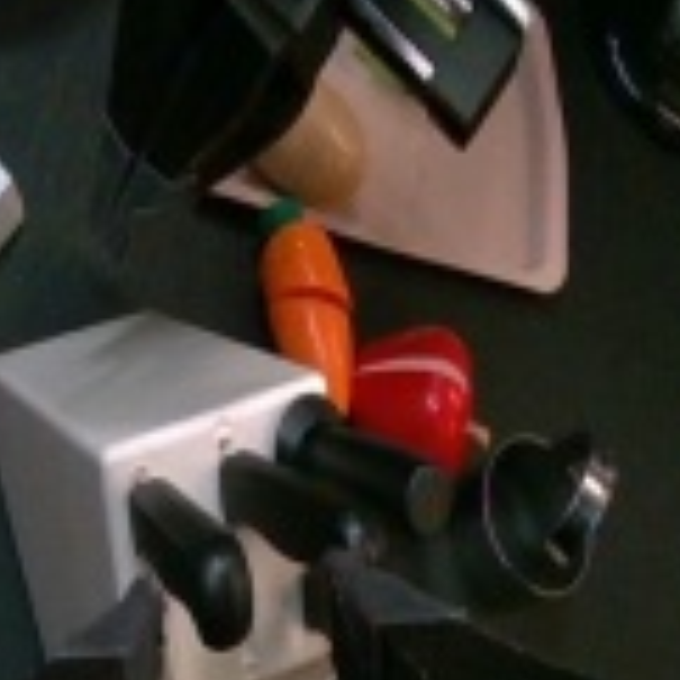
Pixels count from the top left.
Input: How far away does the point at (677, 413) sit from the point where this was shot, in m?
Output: It's about 0.505 m away.
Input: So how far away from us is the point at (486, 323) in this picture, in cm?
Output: The point at (486, 323) sits about 47.0 cm away.
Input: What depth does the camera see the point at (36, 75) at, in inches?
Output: 15.7 in from the camera.
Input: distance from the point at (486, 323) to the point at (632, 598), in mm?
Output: I get 127 mm.
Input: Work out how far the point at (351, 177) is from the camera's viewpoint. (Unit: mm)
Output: Somewhere near 430 mm.
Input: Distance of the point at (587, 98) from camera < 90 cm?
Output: yes
